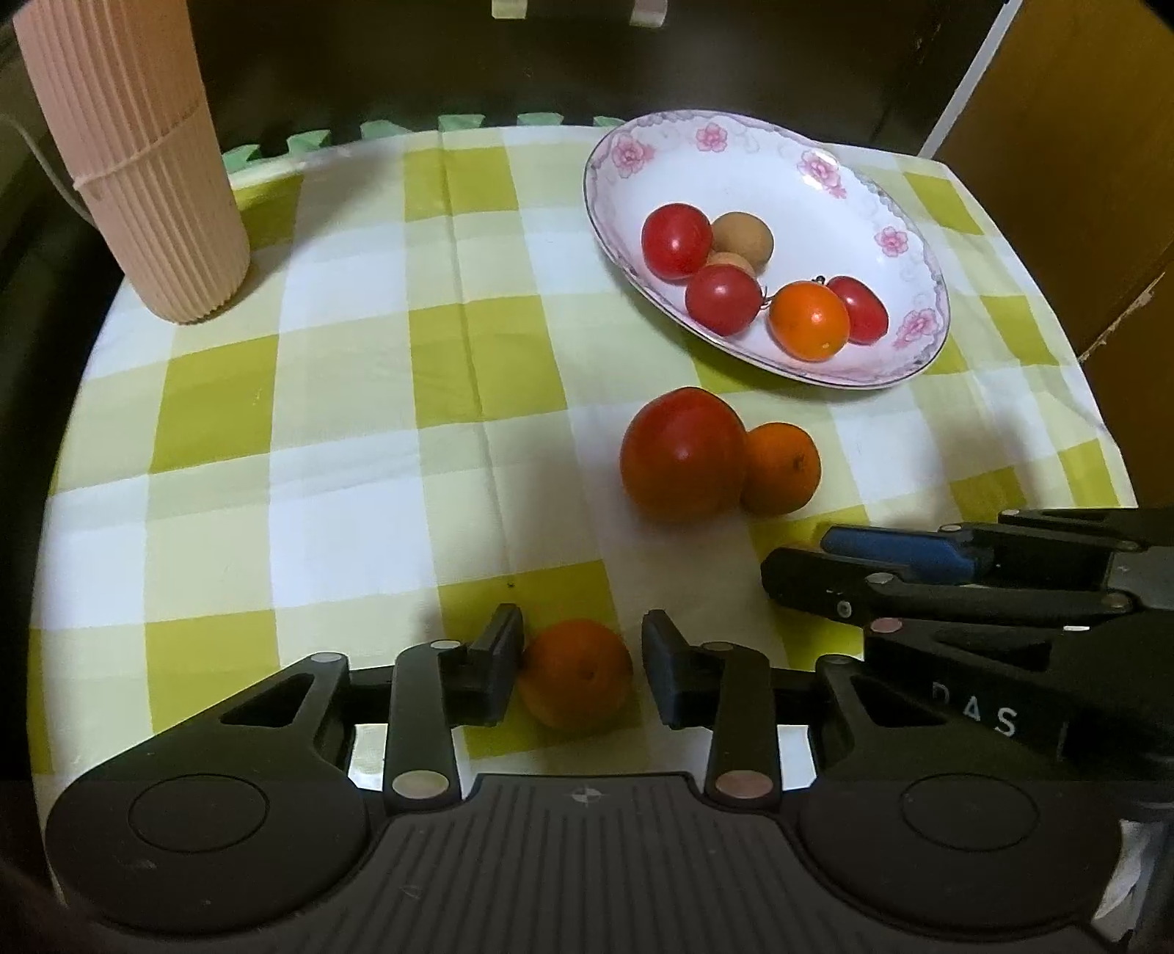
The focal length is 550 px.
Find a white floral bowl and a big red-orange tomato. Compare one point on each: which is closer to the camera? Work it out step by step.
White floral bowl: at (833, 223), depth ~ 25.1 cm
Big red-orange tomato: at (682, 452), depth ~ 16.1 cm
Depths: 16.1 < 25.1
Answer: big red-orange tomato
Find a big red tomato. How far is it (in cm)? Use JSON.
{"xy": [674, 236], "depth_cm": 20.1}
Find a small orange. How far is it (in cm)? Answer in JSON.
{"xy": [780, 452], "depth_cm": 17.8}
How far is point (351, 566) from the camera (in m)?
0.166
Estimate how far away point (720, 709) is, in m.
0.080
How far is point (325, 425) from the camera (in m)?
0.182
